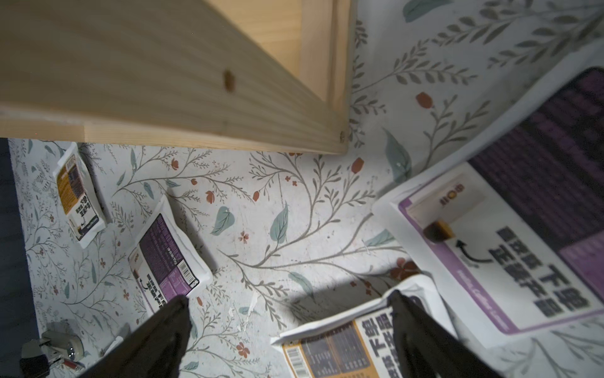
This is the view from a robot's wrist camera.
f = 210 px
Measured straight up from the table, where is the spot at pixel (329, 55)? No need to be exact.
2 centimeters

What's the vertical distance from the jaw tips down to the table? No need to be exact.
7 centimeters

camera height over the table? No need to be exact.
15 centimeters

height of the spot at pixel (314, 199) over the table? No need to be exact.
0 centimeters

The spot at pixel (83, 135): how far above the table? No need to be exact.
2 centimeters

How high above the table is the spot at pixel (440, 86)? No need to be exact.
0 centimeters

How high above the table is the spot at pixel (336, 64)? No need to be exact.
2 centimeters

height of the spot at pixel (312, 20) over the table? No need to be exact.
2 centimeters

